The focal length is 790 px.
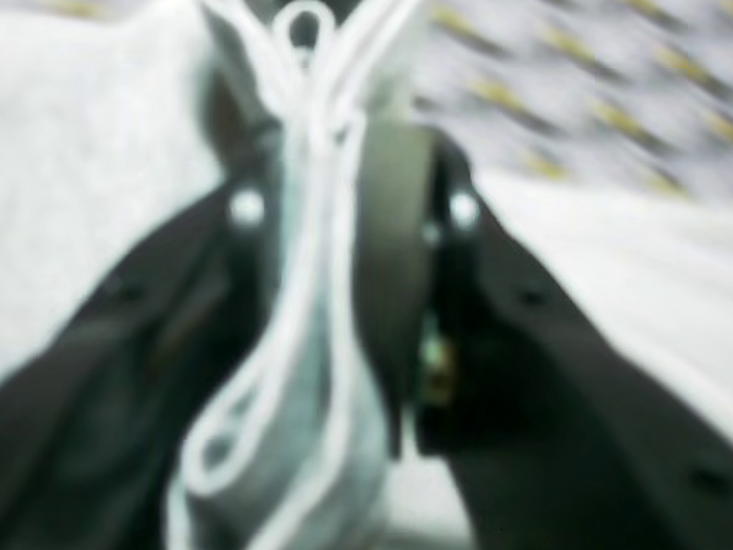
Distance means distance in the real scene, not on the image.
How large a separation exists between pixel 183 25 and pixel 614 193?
0.125 meters

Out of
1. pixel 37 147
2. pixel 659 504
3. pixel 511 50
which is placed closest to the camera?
pixel 659 504

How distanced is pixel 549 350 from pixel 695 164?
0.175m

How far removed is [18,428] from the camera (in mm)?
67

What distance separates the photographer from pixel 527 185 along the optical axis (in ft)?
0.707

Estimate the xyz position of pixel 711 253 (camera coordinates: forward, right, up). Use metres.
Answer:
(0.228, 0.098, 0.007)

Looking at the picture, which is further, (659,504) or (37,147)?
(37,147)

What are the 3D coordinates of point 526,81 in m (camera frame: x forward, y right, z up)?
(0.220, 0.044, 0.054)

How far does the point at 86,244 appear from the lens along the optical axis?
0.181m

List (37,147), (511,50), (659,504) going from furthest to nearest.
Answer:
(511,50) → (37,147) → (659,504)

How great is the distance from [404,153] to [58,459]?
0.196 feet

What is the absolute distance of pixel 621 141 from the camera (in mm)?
225

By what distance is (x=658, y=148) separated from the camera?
0.228 m

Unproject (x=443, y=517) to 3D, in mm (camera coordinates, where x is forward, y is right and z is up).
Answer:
(185, 17, -55)

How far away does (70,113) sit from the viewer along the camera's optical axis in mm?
183

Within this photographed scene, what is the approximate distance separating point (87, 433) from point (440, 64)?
0.167 m

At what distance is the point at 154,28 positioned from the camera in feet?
0.626

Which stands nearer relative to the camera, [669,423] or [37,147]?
[669,423]

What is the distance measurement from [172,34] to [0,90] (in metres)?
0.043

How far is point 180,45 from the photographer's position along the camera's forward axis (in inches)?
7.57

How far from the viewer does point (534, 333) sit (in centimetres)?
8.1

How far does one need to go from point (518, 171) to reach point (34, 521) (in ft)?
0.577
